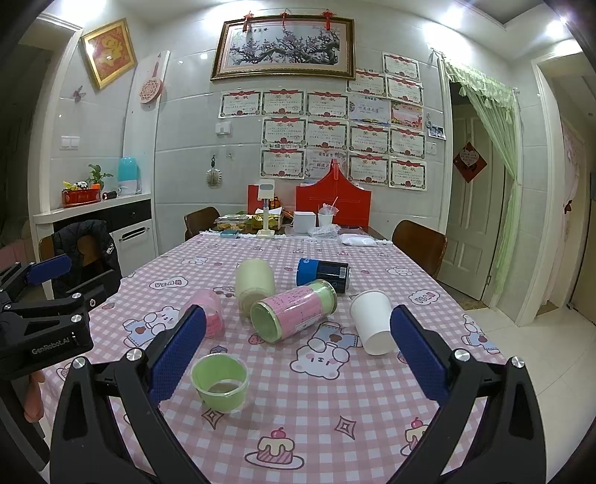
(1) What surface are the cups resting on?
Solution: A table with a pink checked tablecloth
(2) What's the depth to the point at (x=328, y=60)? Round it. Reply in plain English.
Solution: Maybe 1.16 metres.
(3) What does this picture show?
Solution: Robot grippers reach over a dining table with a pink checked cloth and several cups on it, in a room with certificates and a framed picture on the wall.
